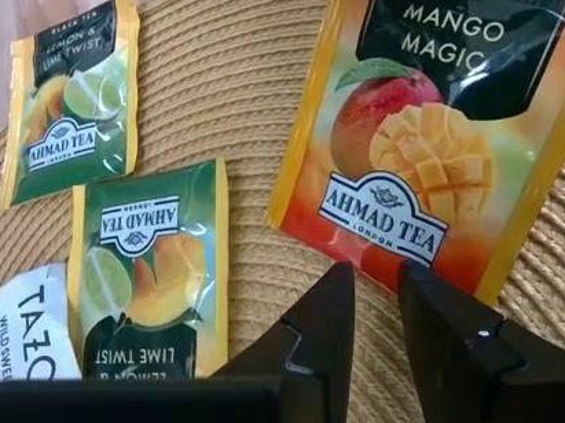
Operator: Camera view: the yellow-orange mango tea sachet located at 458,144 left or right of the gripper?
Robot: right
